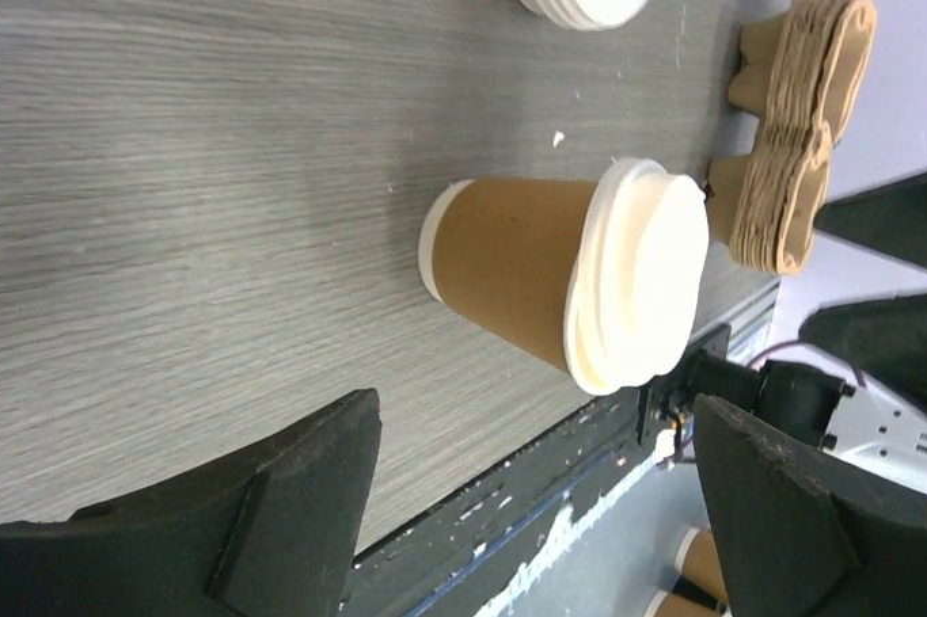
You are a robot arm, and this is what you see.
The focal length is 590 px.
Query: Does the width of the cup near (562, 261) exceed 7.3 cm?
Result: yes
